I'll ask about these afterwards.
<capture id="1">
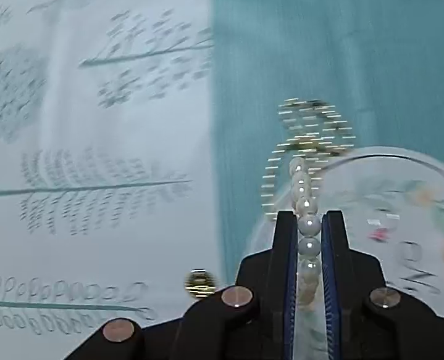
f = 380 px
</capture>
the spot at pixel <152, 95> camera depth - 11.0 inches.
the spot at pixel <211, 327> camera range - 3.0 inches.
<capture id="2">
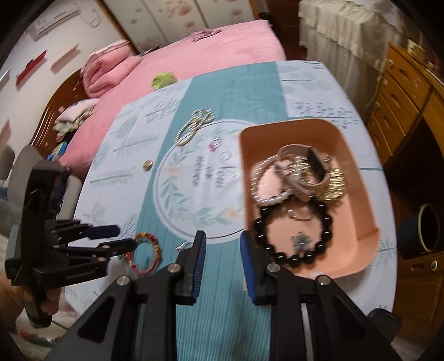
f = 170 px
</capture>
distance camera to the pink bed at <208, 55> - 30.1 inches.
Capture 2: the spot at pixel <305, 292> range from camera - 2.5 inches.
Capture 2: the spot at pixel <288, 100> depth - 10.2 inches.
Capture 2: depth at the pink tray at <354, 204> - 6.0 inches.
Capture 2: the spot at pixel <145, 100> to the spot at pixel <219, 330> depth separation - 11.3 inches.
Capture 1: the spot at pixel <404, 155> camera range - 10.4 inches.
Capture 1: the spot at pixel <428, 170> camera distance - 10.3 inches.
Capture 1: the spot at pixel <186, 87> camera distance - 11.0 inches.
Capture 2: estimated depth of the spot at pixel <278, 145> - 8.4 inches.
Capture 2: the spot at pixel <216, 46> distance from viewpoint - 32.9 inches.
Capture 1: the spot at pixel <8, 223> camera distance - 10.4 inches.
